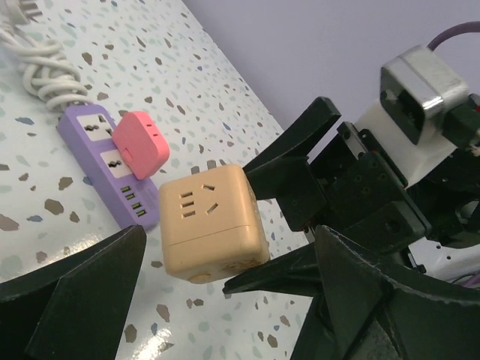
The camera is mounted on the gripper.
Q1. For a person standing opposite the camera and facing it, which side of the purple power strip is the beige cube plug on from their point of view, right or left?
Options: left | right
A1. left

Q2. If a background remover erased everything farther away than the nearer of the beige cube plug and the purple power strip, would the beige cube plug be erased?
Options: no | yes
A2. no

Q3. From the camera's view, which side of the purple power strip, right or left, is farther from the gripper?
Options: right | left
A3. left

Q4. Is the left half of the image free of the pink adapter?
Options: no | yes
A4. no

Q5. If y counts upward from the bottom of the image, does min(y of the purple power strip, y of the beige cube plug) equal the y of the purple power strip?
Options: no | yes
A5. no

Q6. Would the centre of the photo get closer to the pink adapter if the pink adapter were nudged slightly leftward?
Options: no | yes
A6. no

